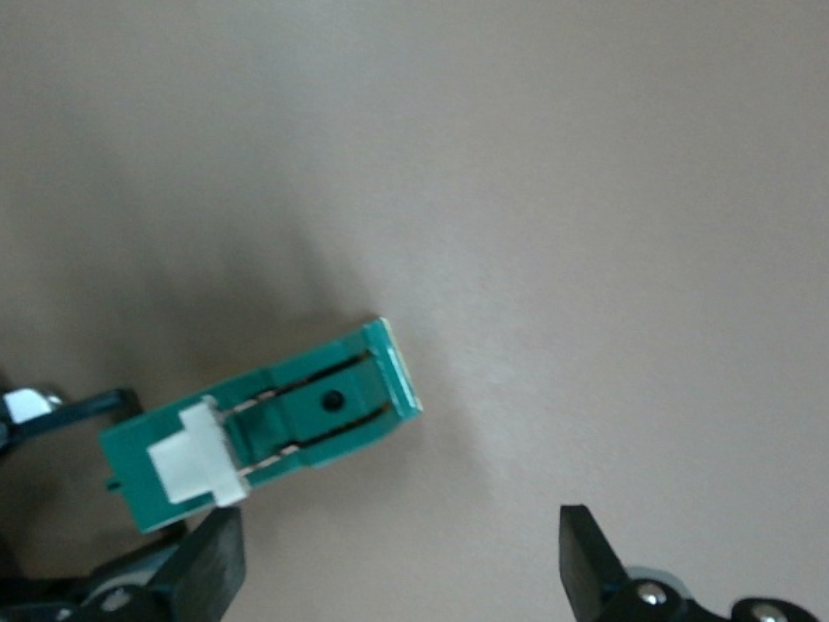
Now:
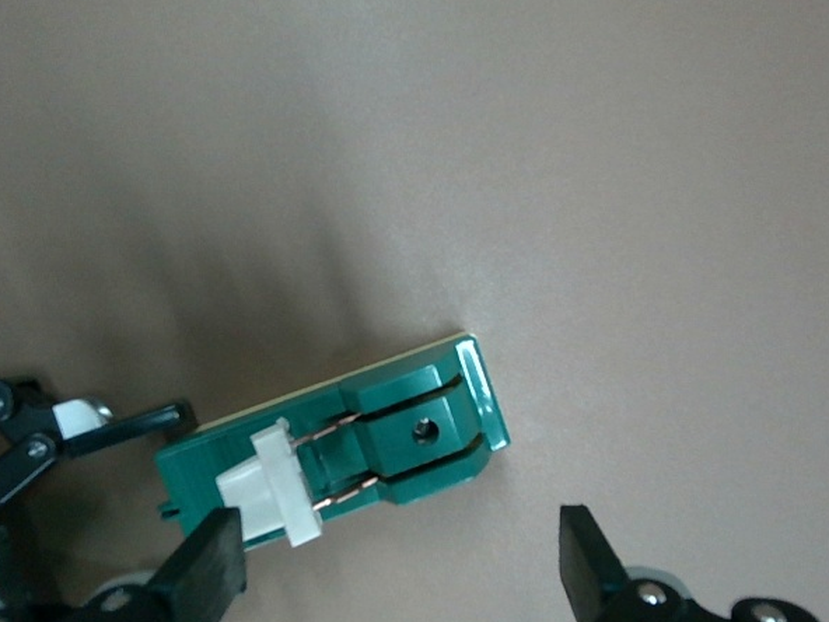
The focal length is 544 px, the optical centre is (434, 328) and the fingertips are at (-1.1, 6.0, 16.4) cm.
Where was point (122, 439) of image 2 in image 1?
[70, 421]
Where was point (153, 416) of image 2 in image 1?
[97, 401]
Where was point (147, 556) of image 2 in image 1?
[100, 530]
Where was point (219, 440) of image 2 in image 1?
[157, 418]
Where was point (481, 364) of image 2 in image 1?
[392, 344]
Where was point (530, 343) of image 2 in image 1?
[440, 326]
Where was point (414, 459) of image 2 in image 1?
[324, 426]
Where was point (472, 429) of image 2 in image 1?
[377, 398]
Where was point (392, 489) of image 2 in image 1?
[307, 454]
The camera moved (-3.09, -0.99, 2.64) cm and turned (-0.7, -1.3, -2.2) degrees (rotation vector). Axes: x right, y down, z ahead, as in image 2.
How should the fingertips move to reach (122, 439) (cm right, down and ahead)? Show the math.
In image 1: (70, 421)
Lens distortion: small
With the camera's turn undone = (70, 421) rotated by (0.7, 1.3, 2.2) degrees = (85, 399)
Shift in y = 399 - 439 = -40 px
Pixels from centre = 399 - 328 = 71 px
Depth = (focal length × move down - pixels from centre × move ahead) / shift = (544 × (-0.99) - 71 × 2.64) / (-40) = (-538.56 - 187.44) / (-40) = -726 / (-40) = 18.1 cm
Right of the camera = (x - centre x) × depth / focal length = (122 - 434) × 18.1 / 544 = -10.4 cm
Down from the camera = (y - centre y) × depth / focal length = (439 - 328) × 18.1 / 544 = 3.7 cm
Offset = (right, down, depth) - fingertips = (-10.4, 3.7, 18.1) - (-1.1, 6.0, 16.4) = (-9.3, -2.3, 1.7) cm
Between the fingers? no
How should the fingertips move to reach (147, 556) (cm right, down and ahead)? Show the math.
In image 1: (100, 530)
Lens distortion: small
With the camera's turn undone = (100, 530) rotated by (0.7, 1.3, 2.2) degrees = (111, 507)
Shift in y = 507 - 556 = -49 px
Pixels from centre = 507 - 328 = 179 px
Depth = (focal length × move down - pixels from centre × move ahead) / shift = (544 × (-0.99) - 179 × 2.64) / (-49) = (-538.56 - 472.56) / (-49) = -1011.12 / (-49) = 20.6 cm
Right of the camera ≈ -11.0 cm
Down from the camera ≈ 8.8 cm
Offset = (right, down, depth) - fingertips = (-11.0, 8.8, 20.6) - (-1.1, 6.0, 16.4) = (-9.9, 2.8, 4.2) cm
Between the fingers? no
